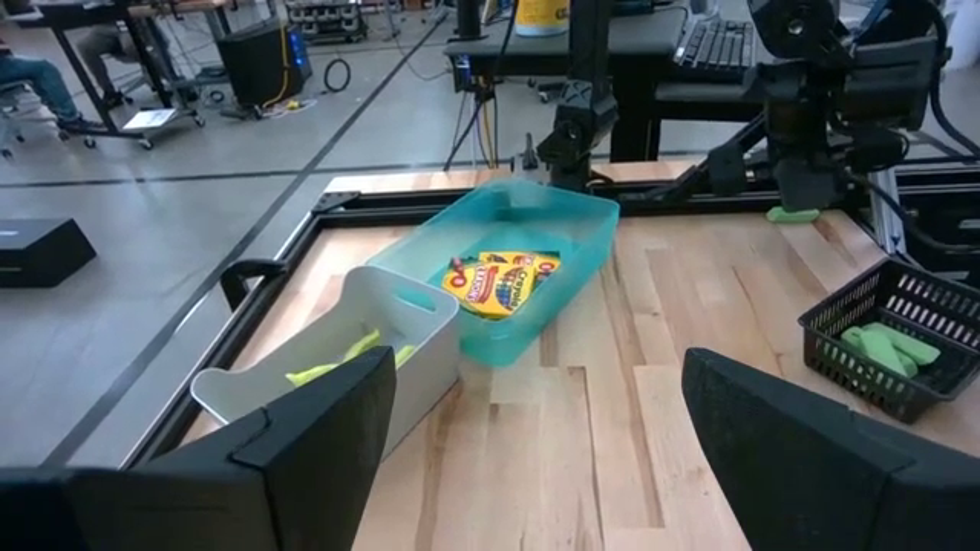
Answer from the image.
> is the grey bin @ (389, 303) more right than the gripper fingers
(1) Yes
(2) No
2
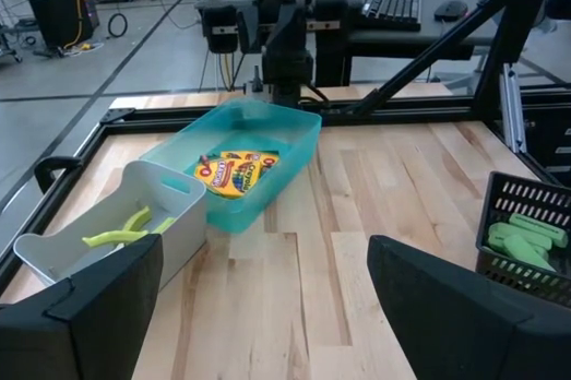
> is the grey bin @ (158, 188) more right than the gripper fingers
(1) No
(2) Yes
1
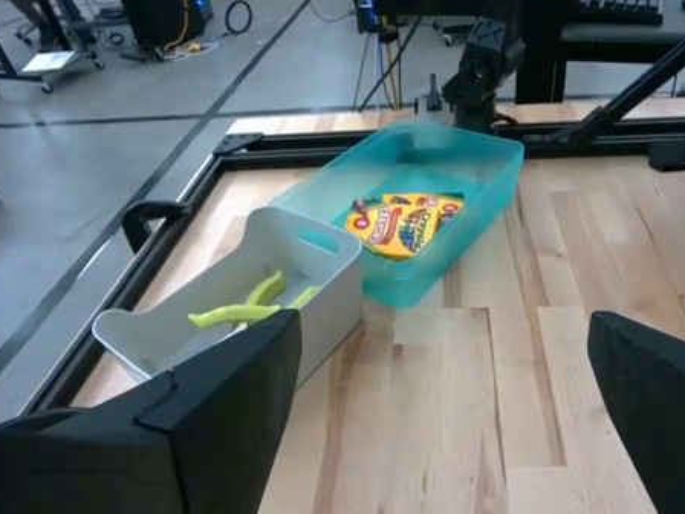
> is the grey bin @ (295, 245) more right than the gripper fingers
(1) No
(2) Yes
1
